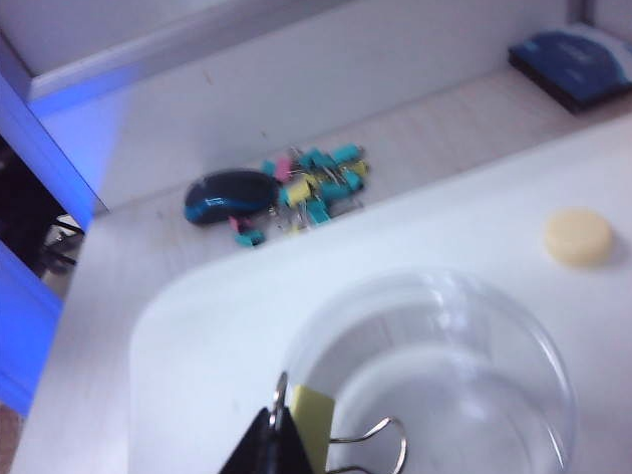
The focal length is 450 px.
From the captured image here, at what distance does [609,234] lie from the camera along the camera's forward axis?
0.240 metres

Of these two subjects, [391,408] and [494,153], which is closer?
[391,408]

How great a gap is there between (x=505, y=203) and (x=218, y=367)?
0.673 ft

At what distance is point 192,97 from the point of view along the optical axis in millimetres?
485

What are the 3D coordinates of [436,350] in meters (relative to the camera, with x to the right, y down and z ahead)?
(0.061, 0.058, 0.231)

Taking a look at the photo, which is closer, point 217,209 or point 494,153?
point 494,153

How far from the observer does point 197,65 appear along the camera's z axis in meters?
0.465

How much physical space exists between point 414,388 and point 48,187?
482mm

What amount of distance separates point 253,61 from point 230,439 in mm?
370

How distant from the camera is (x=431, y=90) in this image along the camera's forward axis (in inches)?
20.47

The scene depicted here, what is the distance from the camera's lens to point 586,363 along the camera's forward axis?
0.677 ft

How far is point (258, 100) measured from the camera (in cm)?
49.7

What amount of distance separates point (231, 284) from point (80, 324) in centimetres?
19.9

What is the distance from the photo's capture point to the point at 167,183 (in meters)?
0.544

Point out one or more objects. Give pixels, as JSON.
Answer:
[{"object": "clear box", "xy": [435, 389]}]

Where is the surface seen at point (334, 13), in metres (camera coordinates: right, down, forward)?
(0.018, -0.221, 0.454)

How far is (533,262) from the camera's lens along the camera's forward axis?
25.4cm

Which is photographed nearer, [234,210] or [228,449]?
[228,449]
